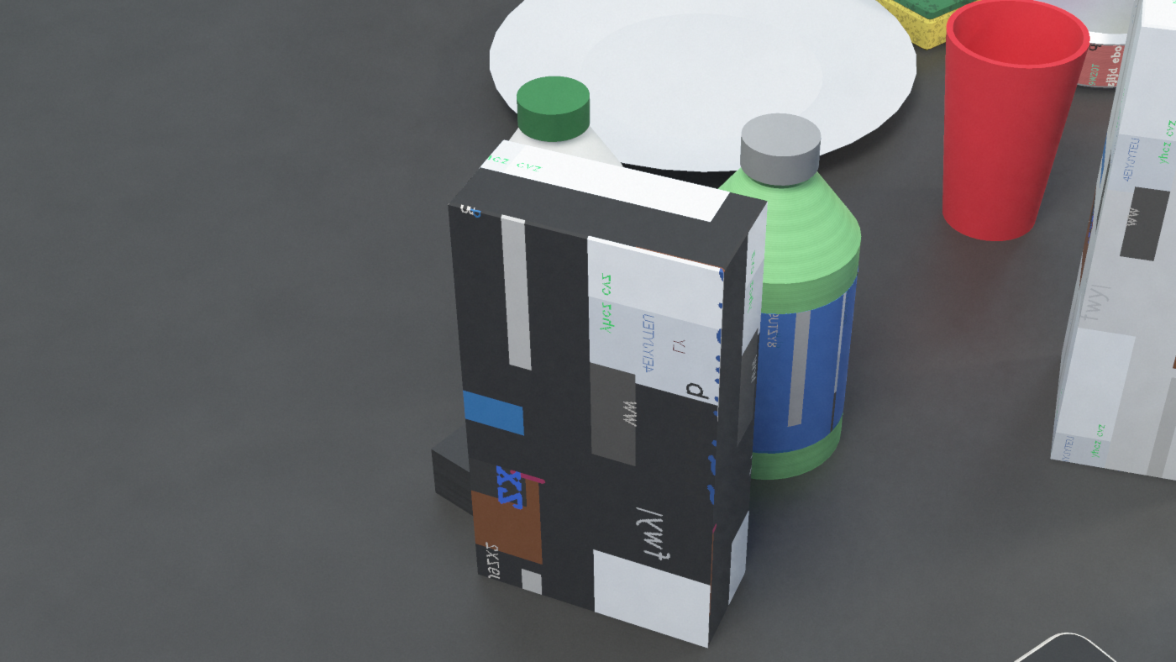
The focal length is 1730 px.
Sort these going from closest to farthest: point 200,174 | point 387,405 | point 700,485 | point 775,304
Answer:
point 700,485
point 775,304
point 387,405
point 200,174

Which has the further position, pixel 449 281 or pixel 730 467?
pixel 449 281

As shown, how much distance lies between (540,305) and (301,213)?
1.069 ft

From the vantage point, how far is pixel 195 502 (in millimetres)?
717

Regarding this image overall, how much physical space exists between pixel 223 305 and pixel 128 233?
0.081m

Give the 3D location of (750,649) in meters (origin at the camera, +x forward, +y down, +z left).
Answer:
(0.651, 0.120, -0.061)

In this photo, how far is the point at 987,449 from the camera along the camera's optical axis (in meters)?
0.734

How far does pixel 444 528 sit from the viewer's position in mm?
703

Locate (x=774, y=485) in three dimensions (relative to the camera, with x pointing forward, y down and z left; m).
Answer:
(0.719, 0.064, -0.077)

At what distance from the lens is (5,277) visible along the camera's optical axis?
32.99 inches

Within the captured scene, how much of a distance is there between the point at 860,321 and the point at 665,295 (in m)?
0.267

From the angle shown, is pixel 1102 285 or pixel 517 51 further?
pixel 517 51

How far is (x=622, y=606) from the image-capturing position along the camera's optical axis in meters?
0.657

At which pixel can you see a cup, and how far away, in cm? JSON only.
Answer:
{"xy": [1005, 111], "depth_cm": 79.4}

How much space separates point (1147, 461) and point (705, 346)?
251 mm

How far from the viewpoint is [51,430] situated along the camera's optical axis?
75.2 cm

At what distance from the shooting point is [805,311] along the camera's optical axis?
26.26 inches

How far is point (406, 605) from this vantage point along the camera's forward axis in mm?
671
